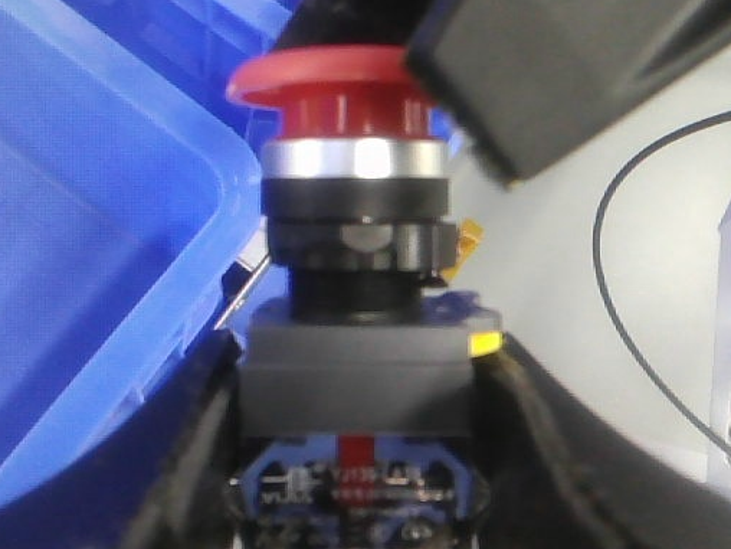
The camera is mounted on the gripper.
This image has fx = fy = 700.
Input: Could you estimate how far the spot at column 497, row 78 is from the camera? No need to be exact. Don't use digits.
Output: eight centimetres
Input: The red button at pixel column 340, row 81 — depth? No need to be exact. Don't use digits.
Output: ten centimetres
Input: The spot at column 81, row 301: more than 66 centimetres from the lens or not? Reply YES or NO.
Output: NO
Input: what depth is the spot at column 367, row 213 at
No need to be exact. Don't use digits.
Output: ten centimetres
